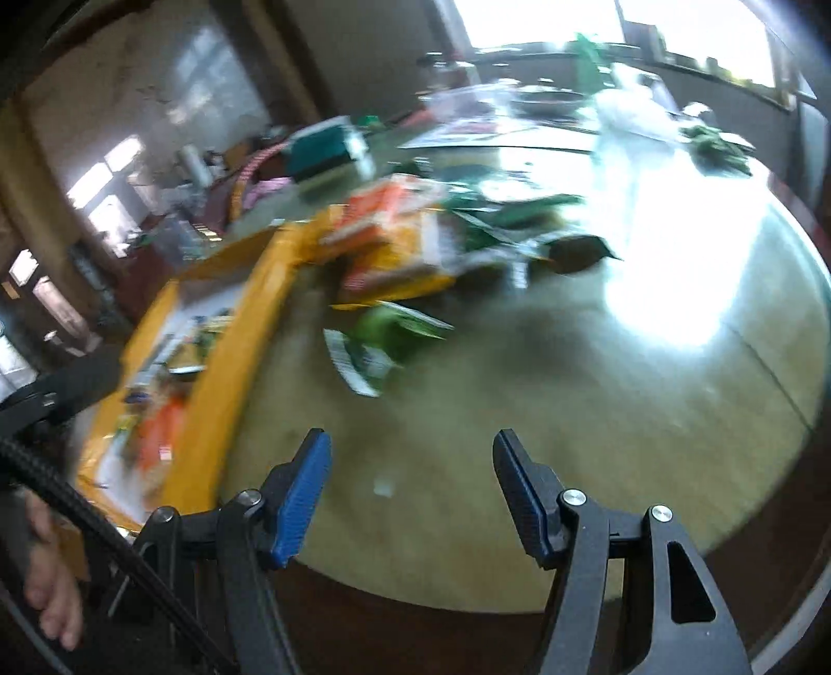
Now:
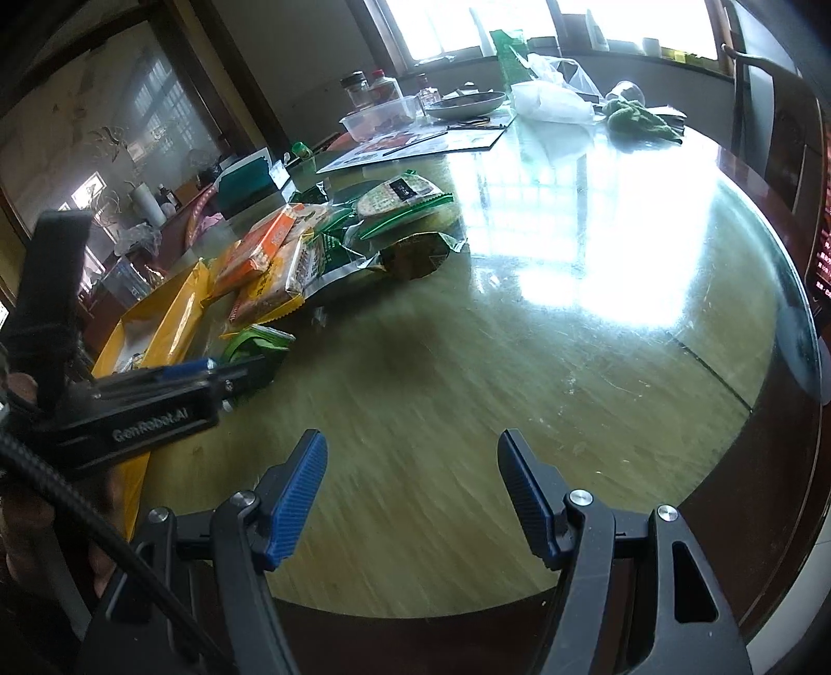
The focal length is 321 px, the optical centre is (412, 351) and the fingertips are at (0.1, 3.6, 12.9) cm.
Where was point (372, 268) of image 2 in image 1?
[533, 258]
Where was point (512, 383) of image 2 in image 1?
[652, 388]
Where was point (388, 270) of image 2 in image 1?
[553, 263]
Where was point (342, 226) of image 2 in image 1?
[470, 206]
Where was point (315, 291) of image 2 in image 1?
[463, 271]
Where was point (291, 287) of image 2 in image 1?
[437, 263]
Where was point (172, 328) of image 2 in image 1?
[262, 293]
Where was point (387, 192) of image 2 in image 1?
[512, 181]
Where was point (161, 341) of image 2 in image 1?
[253, 304]
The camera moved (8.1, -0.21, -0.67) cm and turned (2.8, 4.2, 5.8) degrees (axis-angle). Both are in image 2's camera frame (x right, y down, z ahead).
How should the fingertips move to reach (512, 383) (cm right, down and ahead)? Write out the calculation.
Same point in image 1: (652, 388)
Lens distortion: too large to triangulate
Depth ~ 16.9 cm
Right of the camera ~ 5.5 cm
Down from the camera ~ 1.8 cm
Offset = (right, down, depth) - fingertips = (5.5, 1.8, 16.9) - (0.1, 3.6, 12.9) = (5.4, -1.8, 4.0) cm
Is that point where the fingertips would close? no
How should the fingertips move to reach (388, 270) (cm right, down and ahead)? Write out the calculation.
Same point in image 1: (553, 263)
Lens distortion: too large to triangulate
Depth ~ 19.4 cm
Right of the camera = (x - centre x) * depth / focal length = (388 - 412) * 19.4 / 321 = -1.5 cm
Down from the camera = (y - centre y) * depth / focal length = (270 - 351) * 19.4 / 321 = -4.9 cm
Offset = (right, down, depth) - fingertips = (-1.5, -4.9, 19.4) - (0.1, 3.6, 12.9) = (-1.6, -8.5, 6.5) cm
Is that point where the fingertips would close? no
